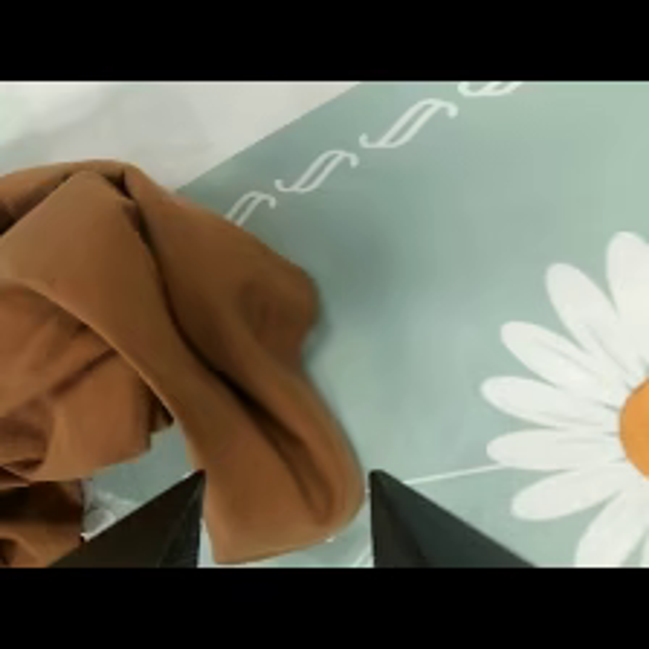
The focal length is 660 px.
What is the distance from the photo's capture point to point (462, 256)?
0.213 meters

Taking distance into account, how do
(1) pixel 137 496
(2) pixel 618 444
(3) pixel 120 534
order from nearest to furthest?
(3) pixel 120 534
(2) pixel 618 444
(1) pixel 137 496

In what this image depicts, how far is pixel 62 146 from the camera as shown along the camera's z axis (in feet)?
0.961

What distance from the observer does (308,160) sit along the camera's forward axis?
0.232 meters

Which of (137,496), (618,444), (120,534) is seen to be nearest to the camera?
(120,534)

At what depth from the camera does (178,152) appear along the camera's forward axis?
26.1 cm

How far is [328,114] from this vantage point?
0.735ft

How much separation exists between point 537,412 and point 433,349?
3.9cm

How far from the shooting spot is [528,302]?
205 mm

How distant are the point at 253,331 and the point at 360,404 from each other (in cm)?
4.9

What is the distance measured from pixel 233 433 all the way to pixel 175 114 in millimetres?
125

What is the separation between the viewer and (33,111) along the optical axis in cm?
29.6

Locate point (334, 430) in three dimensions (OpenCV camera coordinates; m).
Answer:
(0.020, 0.026, 0.250)

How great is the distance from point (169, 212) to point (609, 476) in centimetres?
16.4

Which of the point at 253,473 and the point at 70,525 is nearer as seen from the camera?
the point at 253,473

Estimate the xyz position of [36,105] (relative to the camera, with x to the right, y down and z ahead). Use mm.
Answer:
(-108, -113, 294)

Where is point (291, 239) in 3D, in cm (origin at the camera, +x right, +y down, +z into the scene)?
(0.3, -4.5, 24.4)

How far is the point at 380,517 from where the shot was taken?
180 millimetres

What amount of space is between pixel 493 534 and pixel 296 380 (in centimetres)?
8.8

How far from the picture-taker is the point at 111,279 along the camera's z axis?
0.689 feet

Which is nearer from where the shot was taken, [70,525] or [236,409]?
[236,409]

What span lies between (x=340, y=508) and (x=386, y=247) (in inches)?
3.87
